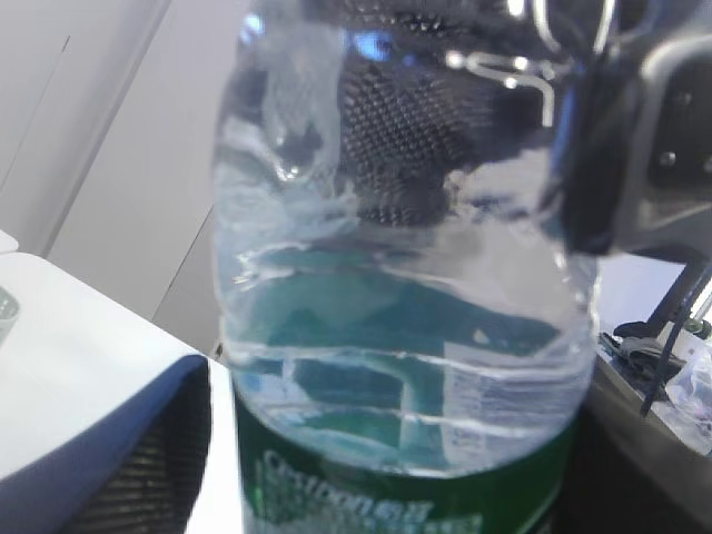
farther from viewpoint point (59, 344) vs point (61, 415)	point (59, 344)
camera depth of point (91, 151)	136 centimetres
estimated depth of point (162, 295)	141 centimetres
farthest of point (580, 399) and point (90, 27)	point (90, 27)
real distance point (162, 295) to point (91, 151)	39 centimetres
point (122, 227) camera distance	139 centimetres
